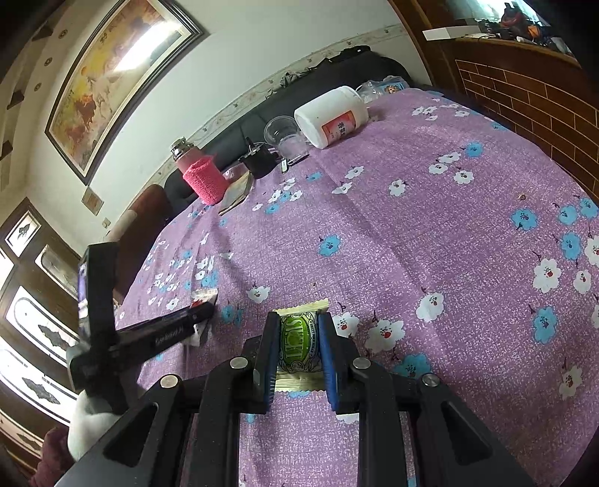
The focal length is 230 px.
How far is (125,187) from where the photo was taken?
1.715 metres

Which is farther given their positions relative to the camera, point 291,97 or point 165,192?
point 165,192

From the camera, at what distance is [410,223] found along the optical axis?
17.6 cm

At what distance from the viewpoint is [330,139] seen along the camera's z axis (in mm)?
348

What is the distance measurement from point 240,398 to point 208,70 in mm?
1795

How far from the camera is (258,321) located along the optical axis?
206 millimetres

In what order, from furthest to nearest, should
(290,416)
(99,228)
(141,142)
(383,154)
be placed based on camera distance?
(99,228) → (141,142) → (383,154) → (290,416)

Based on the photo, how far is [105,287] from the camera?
12.9 centimetres

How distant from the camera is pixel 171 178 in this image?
5.071 feet

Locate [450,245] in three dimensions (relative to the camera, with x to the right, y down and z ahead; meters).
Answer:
(0.115, -0.010, 0.142)

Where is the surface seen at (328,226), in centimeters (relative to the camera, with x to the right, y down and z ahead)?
(3.4, -3.3, 23.7)

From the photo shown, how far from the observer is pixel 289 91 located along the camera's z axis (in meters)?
1.126

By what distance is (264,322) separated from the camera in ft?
0.661

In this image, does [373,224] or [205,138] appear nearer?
[373,224]

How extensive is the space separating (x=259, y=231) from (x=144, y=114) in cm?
186.3

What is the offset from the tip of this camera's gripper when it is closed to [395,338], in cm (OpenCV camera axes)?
(6.2, 1.4, 0.0)

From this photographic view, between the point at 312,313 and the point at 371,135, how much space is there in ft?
1.035

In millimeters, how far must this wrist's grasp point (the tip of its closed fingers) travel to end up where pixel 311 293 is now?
68

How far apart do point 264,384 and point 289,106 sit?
143.4 centimetres

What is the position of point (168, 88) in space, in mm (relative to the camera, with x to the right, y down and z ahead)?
(-937, -1251, 1150)

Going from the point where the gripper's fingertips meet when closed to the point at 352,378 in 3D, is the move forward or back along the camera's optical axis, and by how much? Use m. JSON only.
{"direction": "back", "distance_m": 0.055}

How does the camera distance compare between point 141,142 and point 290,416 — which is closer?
point 290,416

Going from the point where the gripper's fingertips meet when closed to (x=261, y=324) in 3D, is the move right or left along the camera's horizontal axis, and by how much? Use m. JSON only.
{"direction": "left", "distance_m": 0.033}

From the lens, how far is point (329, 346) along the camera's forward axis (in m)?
0.089

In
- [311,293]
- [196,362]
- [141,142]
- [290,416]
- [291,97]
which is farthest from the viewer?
[141,142]

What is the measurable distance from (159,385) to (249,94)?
5.567 ft

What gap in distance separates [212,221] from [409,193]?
1.248ft
